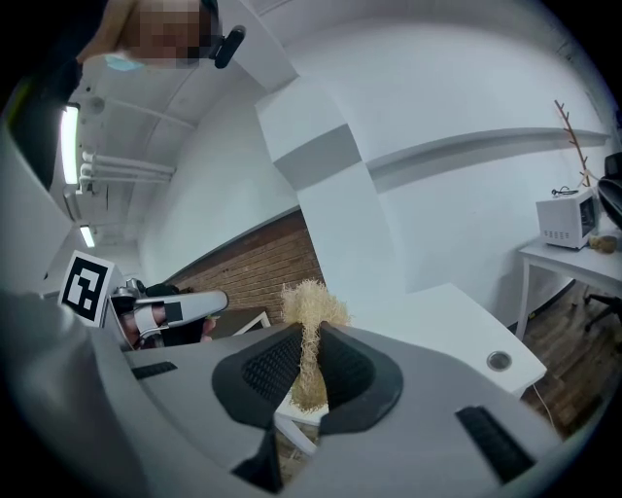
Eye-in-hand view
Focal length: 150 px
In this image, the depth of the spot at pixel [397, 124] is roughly fifty-seven centimetres.
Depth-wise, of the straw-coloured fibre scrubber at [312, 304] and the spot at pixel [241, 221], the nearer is the straw-coloured fibre scrubber at [312, 304].
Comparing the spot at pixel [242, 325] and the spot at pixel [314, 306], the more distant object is the spot at pixel [242, 325].
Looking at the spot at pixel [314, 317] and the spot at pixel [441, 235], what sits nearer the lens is the spot at pixel [314, 317].
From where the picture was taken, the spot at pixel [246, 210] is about one hundred two centimetres away.
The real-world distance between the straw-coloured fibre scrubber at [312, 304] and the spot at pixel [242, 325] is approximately one hundred sixteen centimetres.
